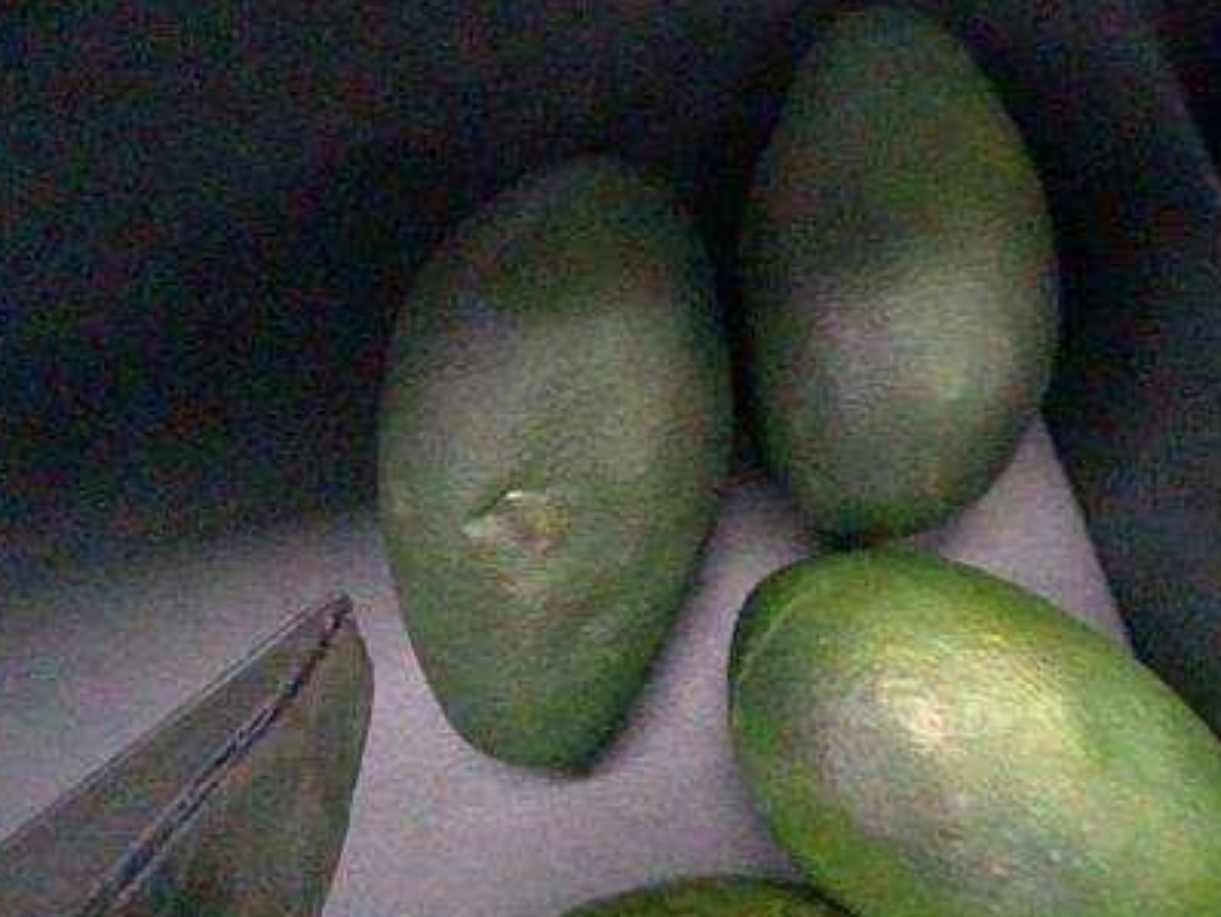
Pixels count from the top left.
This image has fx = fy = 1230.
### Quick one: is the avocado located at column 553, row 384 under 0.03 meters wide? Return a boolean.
false

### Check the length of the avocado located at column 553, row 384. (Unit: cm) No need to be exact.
about 10 centimeters

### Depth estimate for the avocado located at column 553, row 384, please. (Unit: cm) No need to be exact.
about 18 centimeters

